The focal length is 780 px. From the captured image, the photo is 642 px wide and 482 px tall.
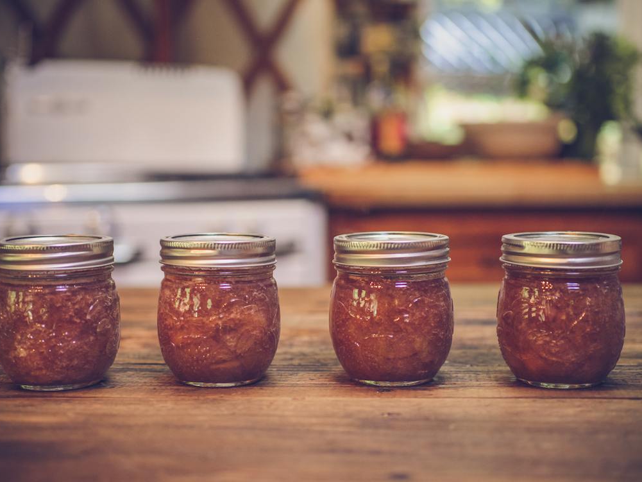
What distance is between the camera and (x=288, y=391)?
1.68 ft

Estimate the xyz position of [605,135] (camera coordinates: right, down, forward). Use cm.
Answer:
(145, -54, 399)

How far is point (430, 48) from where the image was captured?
4551 millimetres

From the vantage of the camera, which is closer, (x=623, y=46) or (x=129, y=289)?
(x=129, y=289)

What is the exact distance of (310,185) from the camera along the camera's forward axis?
1.93 m

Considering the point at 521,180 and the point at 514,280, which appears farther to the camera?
the point at 521,180

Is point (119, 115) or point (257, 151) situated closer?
point (119, 115)

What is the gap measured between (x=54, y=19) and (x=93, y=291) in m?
3.43

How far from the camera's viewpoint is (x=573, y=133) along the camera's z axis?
2.61m

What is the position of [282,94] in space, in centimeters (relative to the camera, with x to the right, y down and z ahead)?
(-19, -71, 381)

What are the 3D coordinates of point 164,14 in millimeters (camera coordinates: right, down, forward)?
(-680, -984, 3408)

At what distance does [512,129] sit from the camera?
2.50 meters

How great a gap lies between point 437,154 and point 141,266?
4.57ft

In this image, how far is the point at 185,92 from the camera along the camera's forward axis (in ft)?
8.28

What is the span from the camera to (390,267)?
20.3 inches

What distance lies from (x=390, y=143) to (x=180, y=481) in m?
2.59

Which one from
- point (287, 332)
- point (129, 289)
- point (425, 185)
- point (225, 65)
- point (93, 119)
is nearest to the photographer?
point (287, 332)

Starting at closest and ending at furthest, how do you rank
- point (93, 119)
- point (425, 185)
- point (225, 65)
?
point (425, 185) < point (93, 119) < point (225, 65)

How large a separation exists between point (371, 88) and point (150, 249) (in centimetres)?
188

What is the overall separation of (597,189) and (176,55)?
2512 millimetres

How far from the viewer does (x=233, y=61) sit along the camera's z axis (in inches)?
150

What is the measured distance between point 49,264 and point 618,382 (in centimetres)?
39

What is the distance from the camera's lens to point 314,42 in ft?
12.4
